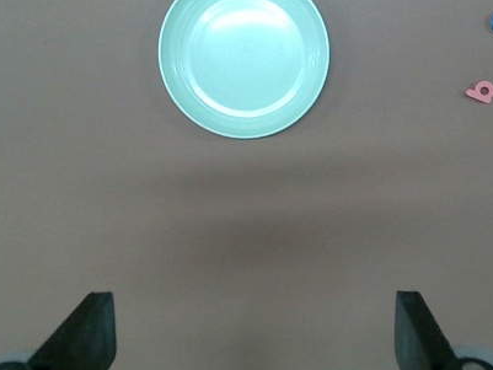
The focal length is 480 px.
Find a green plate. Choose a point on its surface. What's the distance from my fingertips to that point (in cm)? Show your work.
Where the fingertips would meet: at (256, 302), depth ~ 16.4 cm
Green plate: at (244, 52), depth ~ 57.1 cm
Ahead = object depth - fingertip depth = 57.1 - 16.4 = 40.7 cm
Right of the fingertips ~ -4.1 cm
Down from the fingertips ~ -14.6 cm
Straight-line distance = sqrt(ahead**2 + right**2 + down**2) = sqrt(40.7**2 + (-4.1)**2 + (-14.6)**2) = 43.4 cm
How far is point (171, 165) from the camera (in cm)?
59.5
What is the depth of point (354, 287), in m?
0.616
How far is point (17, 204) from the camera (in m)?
0.602
